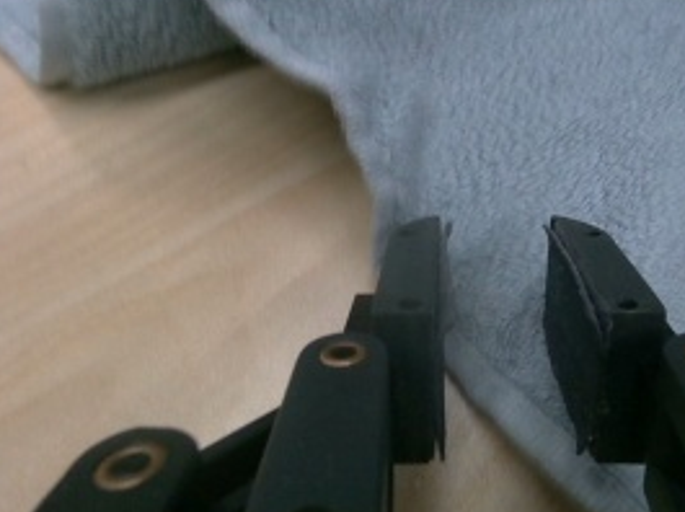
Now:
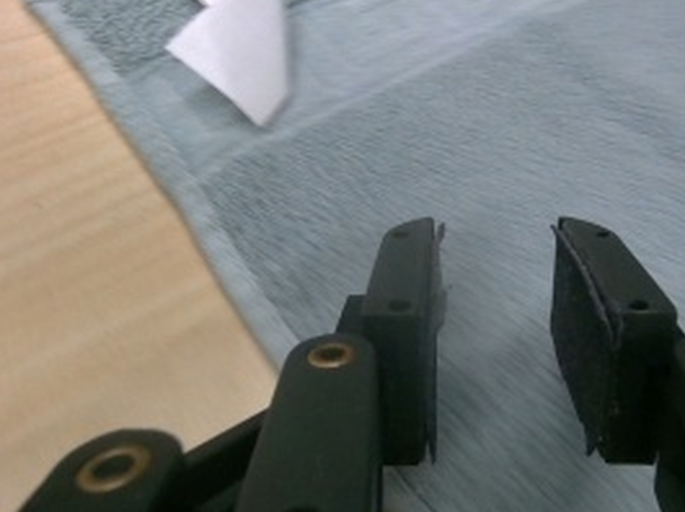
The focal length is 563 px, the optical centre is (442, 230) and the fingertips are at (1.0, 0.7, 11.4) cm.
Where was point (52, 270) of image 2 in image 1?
[44, 228]
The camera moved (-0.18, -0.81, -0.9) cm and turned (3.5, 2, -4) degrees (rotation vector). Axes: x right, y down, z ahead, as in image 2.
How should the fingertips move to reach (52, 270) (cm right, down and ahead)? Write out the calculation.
In image 1: (44, 228)
Lens distortion: small
Corrected for the turn = (44, 228) rotated by (-3.5, -2, 4) degrees = (14, 234)
Parallax in x = 14 - 52 = -38 px
Pixels from centre = 14 - 442 = -428 px
Depth = (focal length · move right - pixels from centre · move ahead) / parallax = (563 · (-0.18) - (-428) · (-0.9)) / (-38) = (-101.34 - 385.2) / (-38) = -486.54 / (-38) = 12.8 cm
Right of the camera = (x - centre x) · depth / focal length = (52 - 442) · 12.8 / 563 = -8.9 cm
Down from the camera = (y - centre y) · depth / focal length = (270 - 230) · 12.8 / 563 = 0.9 cm
Offset = (right, down, depth) - fingertips = (-8.9, 0.9, 12.8) - (1.0, 0.7, 11.4) = (-9.9, 0.2, 1.4) cm
If I closed now, would that point be between the fingertips? no
